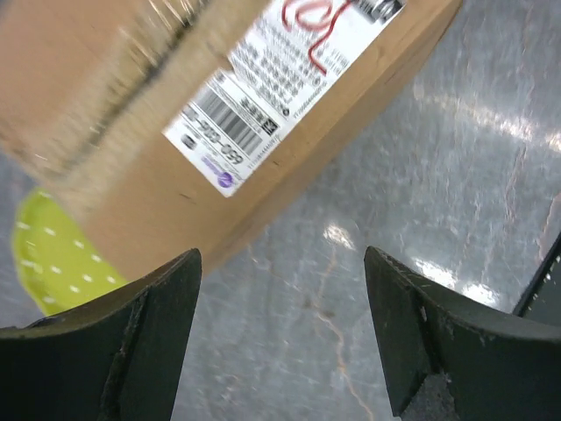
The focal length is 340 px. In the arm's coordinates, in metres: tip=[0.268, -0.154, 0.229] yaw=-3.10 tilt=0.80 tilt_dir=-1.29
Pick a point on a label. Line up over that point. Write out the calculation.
Label: at (302, 43)
Going straight down, the gripper lands at: (335, 208)
Gap right in the image ≈ 0.004 m
Gap up in the image ≈ 0.097 m
Image right, in the arm's axes = (cos(yaw), sin(yaw)) = (cos(-3.10), sin(-3.10)) = (-0.999, -0.042)
Image up, in the arm's axes = (-sin(yaw), cos(yaw)) = (0.042, -0.999)
Move = gap right * image right + gap up * image up = 0.004 * (-0.999, -0.042) + 0.097 * (0.042, -0.999) = (0.000, -0.097) m
Target = tip + move = (0.268, -0.154) + (0.000, -0.097) = (0.268, -0.251) m
Distance to move = sqrt(0.000^2 + (-0.097)^2) = 0.097 m
Lined up already (within 0.02 m)? 0.097 >= 0.02, so no
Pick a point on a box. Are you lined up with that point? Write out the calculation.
Box: at (164, 177)
Going straight down, the gripper lands at: (335, 208)
Gap right in the image ≈ -0.074 m
Gap up in the image ≈ 0.033 m
Image right, in the arm's axes = (cos(yaw), sin(yaw)) = (cos(-3.10), sin(-3.10)) = (-0.999, -0.042)
Image up, in the arm's axes = (-sin(yaw), cos(yaw)) = (0.042, -0.999)
Move = gap right * image right + gap up * image up = -0.074 * (-0.999, -0.042) + 0.033 * (0.042, -0.999) = (0.075, -0.030) m
Target = tip + move = (0.268, -0.154) + (0.075, -0.030) = (0.343, -0.184) m
Distance to move = sqrt(0.075^2 + (-0.030)^2) = 0.081 m
Lined up (within 0.02 m)? 0.081 >= 0.02, so no
